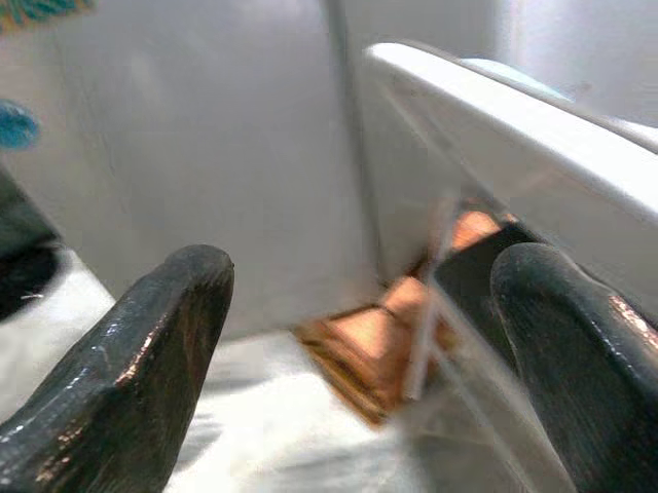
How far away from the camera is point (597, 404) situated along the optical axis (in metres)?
0.066

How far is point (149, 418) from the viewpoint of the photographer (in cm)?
6.3

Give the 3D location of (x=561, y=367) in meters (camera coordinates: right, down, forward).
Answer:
(0.042, 0.023, 0.076)

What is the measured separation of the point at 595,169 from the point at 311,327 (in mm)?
782

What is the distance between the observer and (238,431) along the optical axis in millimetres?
899

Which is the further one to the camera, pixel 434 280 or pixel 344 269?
pixel 344 269

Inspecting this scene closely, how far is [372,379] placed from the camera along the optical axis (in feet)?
2.608

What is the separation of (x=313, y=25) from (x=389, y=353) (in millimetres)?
564

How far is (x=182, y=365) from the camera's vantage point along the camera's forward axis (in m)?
0.072

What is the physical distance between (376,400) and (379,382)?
0.054 meters

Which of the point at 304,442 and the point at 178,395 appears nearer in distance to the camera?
the point at 178,395

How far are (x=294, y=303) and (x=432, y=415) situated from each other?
35.7 cm

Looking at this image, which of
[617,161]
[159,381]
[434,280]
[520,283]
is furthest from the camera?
[434,280]

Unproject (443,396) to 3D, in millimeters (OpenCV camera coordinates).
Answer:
(232, 318, 852)

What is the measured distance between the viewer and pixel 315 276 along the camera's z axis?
30.97 inches

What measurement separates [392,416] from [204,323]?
0.853 meters

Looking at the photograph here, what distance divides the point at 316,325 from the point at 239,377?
280mm

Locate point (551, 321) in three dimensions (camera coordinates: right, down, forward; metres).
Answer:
(0.041, 0.015, 0.077)

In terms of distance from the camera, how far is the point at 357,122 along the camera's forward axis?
581 millimetres

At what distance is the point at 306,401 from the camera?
0.914 meters

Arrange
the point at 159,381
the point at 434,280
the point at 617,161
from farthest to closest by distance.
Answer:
1. the point at 434,280
2. the point at 617,161
3. the point at 159,381

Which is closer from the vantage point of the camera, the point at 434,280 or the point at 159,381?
the point at 159,381

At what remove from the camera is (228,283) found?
0.315ft
